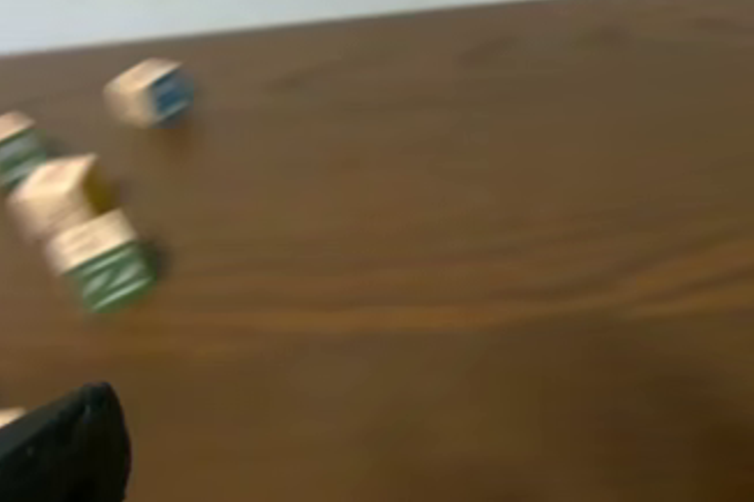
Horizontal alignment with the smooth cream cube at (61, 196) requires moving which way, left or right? left
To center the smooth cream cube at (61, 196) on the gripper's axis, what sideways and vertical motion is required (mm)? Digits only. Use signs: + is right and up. [-216, -98]
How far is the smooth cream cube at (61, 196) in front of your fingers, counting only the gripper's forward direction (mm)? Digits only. 266
